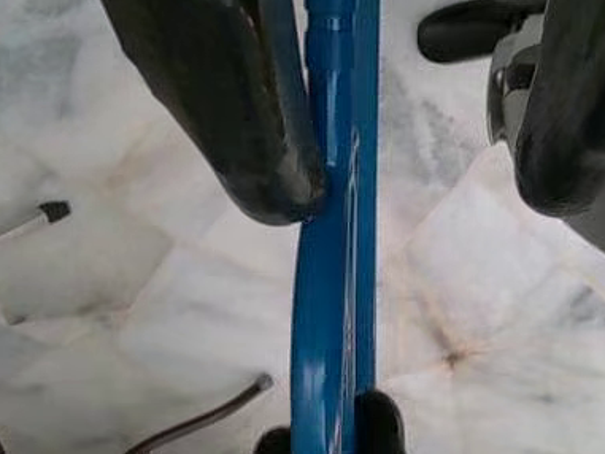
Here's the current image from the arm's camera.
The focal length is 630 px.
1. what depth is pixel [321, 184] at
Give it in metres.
roughly 0.100 metres
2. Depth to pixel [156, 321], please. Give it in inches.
roughly 39.9 inches
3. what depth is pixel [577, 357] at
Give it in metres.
roughly 1.026 metres
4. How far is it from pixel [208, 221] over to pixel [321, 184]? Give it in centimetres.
roughly 82.2 centimetres
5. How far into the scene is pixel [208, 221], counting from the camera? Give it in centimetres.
roughly 91.2 centimetres
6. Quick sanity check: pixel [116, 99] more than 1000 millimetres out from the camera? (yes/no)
no
